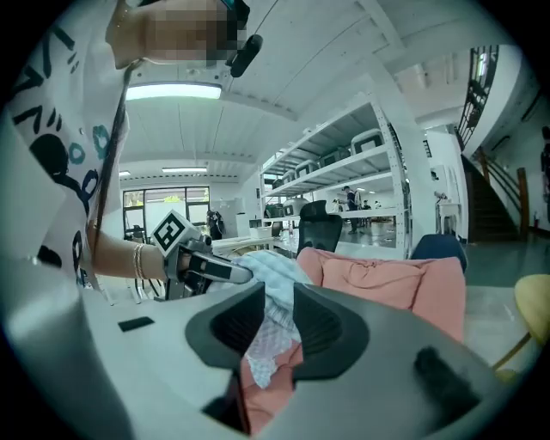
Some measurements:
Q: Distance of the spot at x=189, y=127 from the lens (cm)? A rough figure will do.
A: Looks like 186 cm.
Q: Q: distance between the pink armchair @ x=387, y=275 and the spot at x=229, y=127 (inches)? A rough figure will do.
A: About 120 in.
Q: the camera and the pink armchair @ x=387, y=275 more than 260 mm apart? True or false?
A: True.
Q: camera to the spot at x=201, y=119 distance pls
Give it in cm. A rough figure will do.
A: Around 175 cm.
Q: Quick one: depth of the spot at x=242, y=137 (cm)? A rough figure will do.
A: 260 cm from the camera.
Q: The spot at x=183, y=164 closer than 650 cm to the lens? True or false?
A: True.
